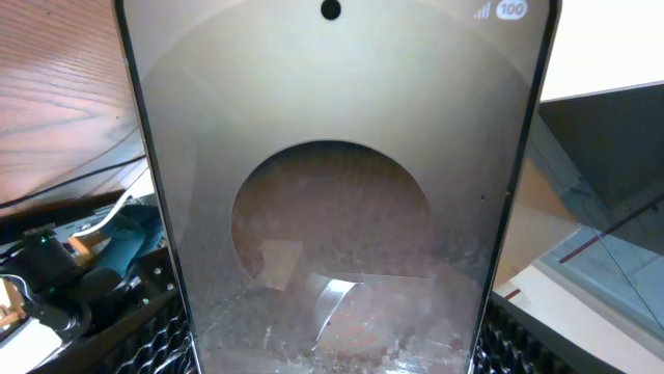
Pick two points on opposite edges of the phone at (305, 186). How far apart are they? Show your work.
True size ≈ 7.8 cm
Endpoints: (156, 186), (515, 186)
Size in pixels = 515 - 156 = 359 px
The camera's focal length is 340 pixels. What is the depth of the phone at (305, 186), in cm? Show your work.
Depth = focal length * true size / size in pixels = 340 * 7.8 / 359 = 7.4 cm
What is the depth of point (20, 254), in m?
0.41
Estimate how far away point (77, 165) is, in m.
0.40
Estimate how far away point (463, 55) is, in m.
0.06
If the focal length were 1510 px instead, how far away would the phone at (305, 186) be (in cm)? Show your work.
Depth = focal length * true size / size in pixels = 1510 * 7.8 / 359 = 32.8 cm
